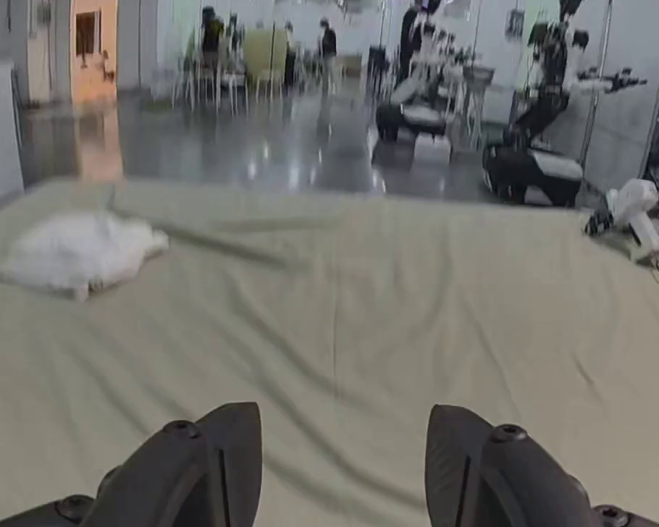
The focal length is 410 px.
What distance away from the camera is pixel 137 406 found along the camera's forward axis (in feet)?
1.27

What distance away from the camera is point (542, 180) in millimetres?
2378

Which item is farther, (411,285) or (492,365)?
(411,285)

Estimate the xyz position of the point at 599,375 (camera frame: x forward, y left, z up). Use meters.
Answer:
(0.459, -0.358, -0.155)

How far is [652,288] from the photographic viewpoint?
2.184 feet

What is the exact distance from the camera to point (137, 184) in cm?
100.5

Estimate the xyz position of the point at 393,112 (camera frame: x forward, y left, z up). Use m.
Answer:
(3.745, -0.613, 1.456)

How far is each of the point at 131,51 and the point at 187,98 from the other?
1.57 meters

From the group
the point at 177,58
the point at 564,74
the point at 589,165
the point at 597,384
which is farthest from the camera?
the point at 177,58

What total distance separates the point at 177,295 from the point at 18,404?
0.901ft

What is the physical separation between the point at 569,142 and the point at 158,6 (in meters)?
6.14

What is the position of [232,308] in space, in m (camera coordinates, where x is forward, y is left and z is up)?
(0.558, 0.135, -0.063)

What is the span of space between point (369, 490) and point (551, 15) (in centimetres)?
410.6

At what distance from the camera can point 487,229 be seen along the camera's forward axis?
873 mm

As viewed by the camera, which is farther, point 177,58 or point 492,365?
point 177,58

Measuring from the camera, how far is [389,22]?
590.4cm

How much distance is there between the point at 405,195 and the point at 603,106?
1.97m

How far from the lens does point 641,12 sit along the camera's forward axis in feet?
6.54

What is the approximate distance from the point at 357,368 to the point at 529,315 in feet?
0.97

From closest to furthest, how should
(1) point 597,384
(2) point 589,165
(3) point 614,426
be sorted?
(3) point 614,426 < (1) point 597,384 < (2) point 589,165

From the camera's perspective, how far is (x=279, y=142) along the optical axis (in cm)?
360.4

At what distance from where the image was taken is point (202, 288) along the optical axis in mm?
597

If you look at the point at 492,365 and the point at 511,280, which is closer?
the point at 492,365
